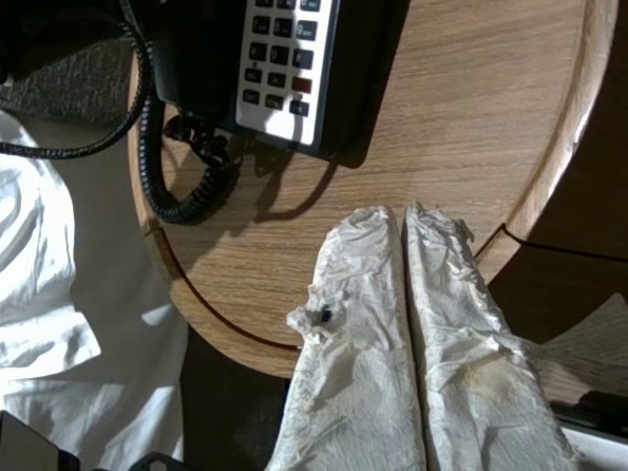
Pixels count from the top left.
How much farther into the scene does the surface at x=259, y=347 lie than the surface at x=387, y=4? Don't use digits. six centimetres
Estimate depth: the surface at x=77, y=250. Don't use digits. eighty-four centimetres
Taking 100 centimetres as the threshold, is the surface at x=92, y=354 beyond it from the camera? no
